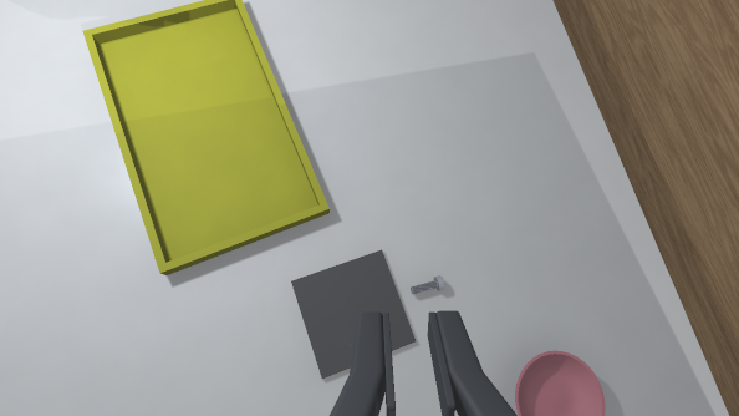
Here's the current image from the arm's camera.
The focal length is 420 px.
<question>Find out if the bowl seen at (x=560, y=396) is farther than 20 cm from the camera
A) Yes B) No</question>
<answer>A</answer>
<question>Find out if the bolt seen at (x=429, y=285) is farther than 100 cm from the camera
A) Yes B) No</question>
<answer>B</answer>
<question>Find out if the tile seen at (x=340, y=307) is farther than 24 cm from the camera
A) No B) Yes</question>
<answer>B</answer>
